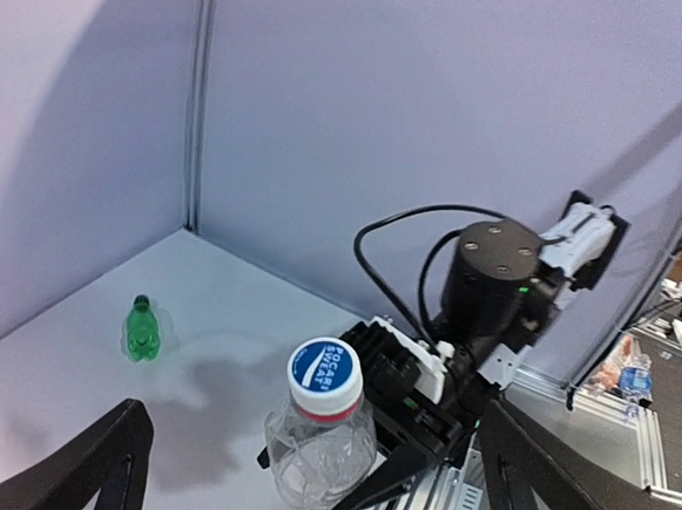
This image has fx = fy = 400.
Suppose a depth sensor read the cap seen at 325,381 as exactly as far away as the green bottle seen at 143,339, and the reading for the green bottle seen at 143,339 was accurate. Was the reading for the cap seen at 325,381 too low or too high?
too high
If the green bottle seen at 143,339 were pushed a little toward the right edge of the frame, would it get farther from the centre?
no
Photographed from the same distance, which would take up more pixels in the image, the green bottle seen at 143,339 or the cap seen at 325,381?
the green bottle
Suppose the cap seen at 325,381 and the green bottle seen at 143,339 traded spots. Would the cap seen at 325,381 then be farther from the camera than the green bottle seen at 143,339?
yes
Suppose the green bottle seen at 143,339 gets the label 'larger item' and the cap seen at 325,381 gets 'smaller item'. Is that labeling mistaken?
no
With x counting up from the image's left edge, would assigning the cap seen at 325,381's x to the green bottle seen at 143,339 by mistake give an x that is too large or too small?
too large
